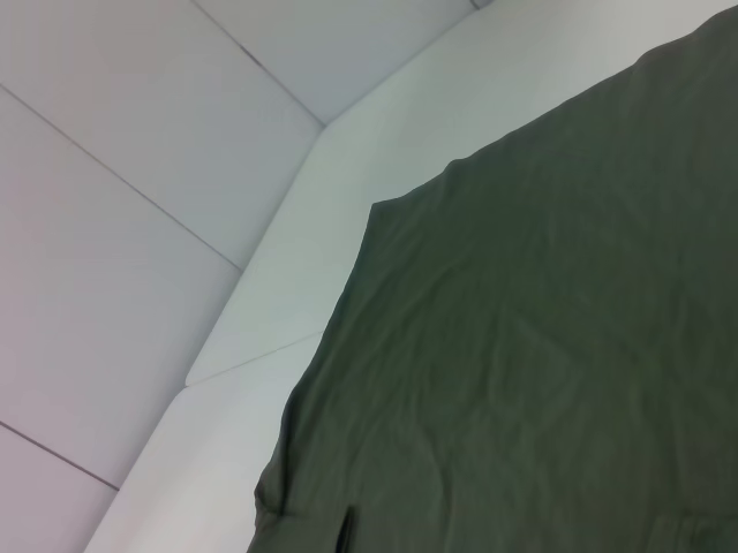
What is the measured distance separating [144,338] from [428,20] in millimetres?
629

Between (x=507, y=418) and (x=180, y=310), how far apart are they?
0.726 metres

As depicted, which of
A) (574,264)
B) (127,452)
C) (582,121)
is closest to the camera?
(574,264)

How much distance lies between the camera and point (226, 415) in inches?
31.51

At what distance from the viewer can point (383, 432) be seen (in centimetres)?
52.8

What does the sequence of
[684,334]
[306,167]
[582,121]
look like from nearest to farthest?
[684,334]
[582,121]
[306,167]

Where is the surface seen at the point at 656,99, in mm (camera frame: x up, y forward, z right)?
(136, 527, 209)

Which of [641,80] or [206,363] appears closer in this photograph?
[641,80]

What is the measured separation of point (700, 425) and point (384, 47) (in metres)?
0.909

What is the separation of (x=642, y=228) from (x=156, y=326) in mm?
763

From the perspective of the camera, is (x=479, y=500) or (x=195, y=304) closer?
(x=479, y=500)

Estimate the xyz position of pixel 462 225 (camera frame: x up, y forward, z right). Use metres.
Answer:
(0.052, 0.638, 0.079)

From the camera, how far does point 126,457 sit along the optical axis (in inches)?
37.91

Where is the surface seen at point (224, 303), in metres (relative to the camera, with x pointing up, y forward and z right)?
(-0.035, 1.105, -0.240)

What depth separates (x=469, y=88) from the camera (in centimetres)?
86.3

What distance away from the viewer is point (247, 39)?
3.854 ft

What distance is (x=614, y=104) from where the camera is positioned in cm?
56.9

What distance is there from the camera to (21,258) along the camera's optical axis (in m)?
0.918

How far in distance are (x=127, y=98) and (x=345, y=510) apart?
79.0cm

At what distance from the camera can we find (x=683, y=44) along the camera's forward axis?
54.3 cm

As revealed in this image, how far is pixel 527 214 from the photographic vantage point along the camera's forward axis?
1.855 feet

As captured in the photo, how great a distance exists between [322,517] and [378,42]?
810mm

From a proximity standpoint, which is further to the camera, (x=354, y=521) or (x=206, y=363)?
(x=206, y=363)
